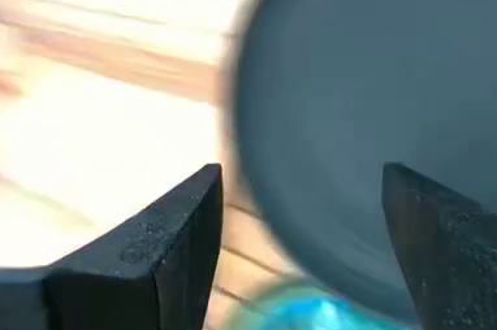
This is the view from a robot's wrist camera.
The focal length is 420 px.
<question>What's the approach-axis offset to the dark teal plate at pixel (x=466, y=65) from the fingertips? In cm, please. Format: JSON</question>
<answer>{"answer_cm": 8.7}</answer>
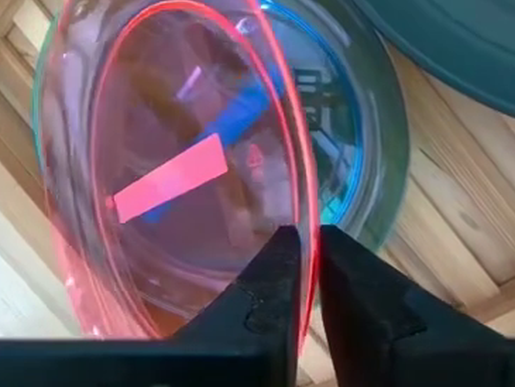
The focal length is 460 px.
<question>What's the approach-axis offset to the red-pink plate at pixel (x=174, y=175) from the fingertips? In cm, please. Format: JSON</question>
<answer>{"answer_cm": 5.6}</answer>
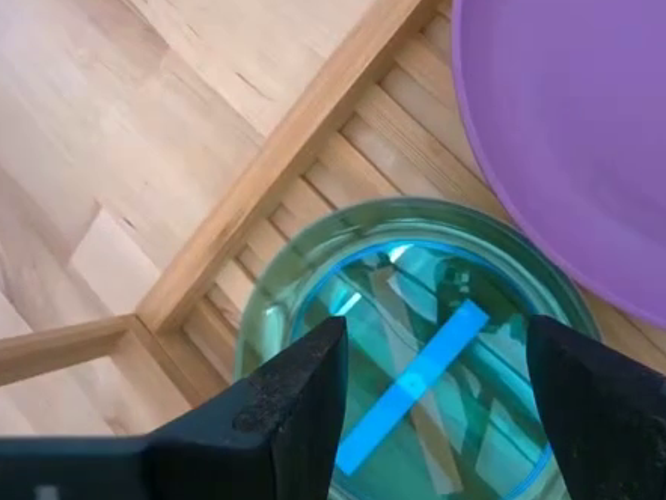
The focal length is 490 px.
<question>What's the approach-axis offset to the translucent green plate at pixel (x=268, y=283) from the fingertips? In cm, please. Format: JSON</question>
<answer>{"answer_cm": 10.0}</answer>
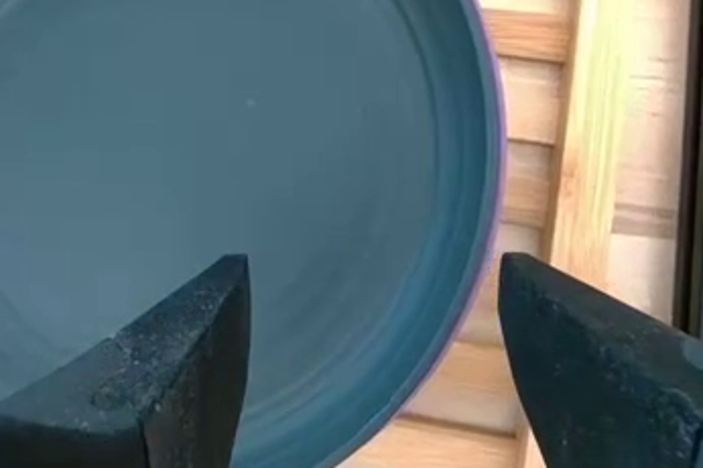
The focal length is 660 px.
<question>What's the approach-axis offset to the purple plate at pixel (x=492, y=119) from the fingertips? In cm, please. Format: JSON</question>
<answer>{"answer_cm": 6.2}</answer>
